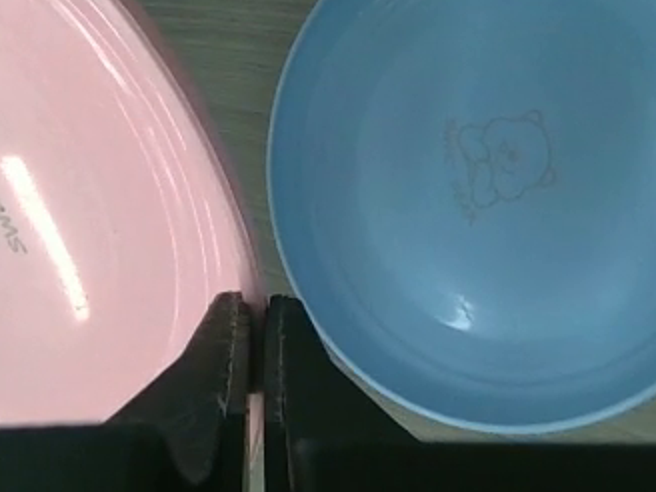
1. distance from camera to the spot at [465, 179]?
317 mm.
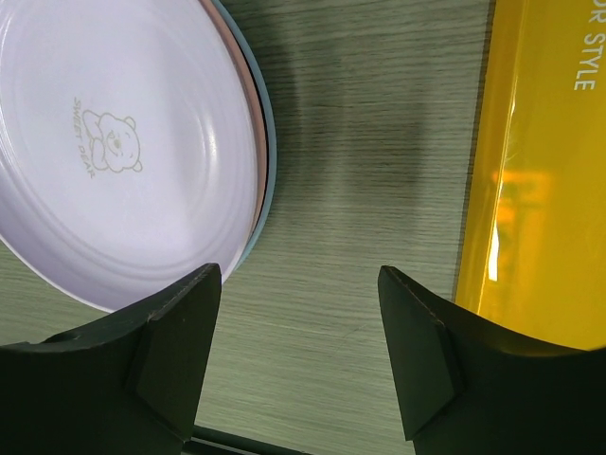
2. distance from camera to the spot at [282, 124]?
197 mm.
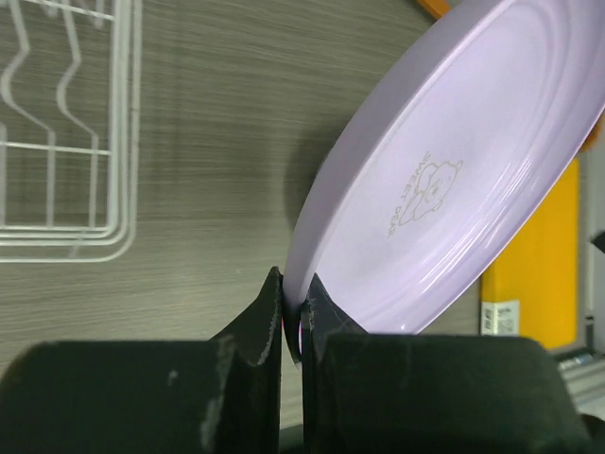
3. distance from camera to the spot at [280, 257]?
391 mm.
